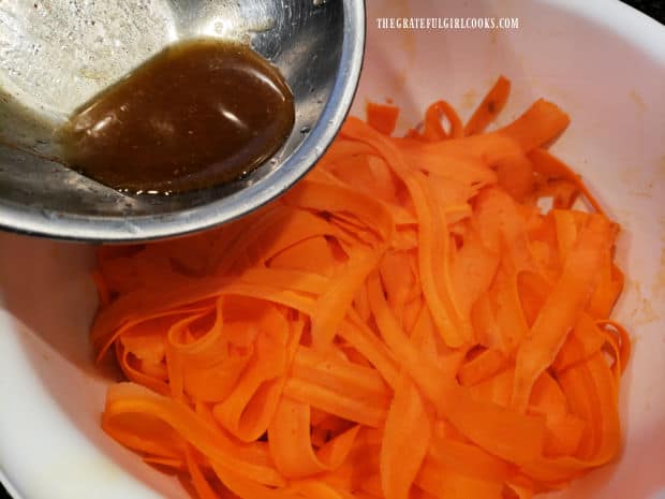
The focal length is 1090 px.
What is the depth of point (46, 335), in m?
0.32
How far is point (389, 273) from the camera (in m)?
0.35
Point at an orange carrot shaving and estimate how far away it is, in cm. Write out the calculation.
Position in the image: (489, 107)
Edge pixels: (469, 134), (508, 79)
Size in pixels = √((508 - 469)² + (134 - 79)²) = 67 px
Actual size ≈ 2.5 cm
Distance = focal length · actual size / size in pixels = 1090 · 2.5 / 67 = 40.7 cm
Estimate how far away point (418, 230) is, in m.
0.35
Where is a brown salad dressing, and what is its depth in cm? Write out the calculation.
Position in the image: (183, 121)
Edge pixels: (65, 153), (289, 89)
Size in pixels = √((289 - 65)² + (153 - 89)²) = 233 px
Actual size ≈ 6.8 cm
Distance = focal length · actual size / size in pixels = 1090 · 6.8 / 233 = 31.8 cm
